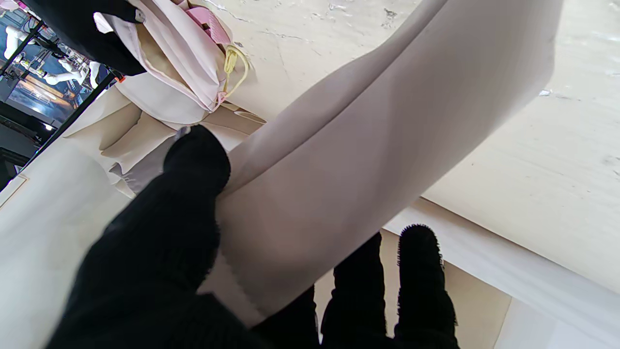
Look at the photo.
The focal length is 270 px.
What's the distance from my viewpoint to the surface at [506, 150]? About 0.24 m
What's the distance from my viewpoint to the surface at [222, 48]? About 0.42 m
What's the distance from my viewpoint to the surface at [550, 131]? About 0.20 m
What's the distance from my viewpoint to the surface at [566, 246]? About 0.32 m
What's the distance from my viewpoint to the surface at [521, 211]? About 0.32 m
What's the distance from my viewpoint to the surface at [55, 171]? About 0.73 m
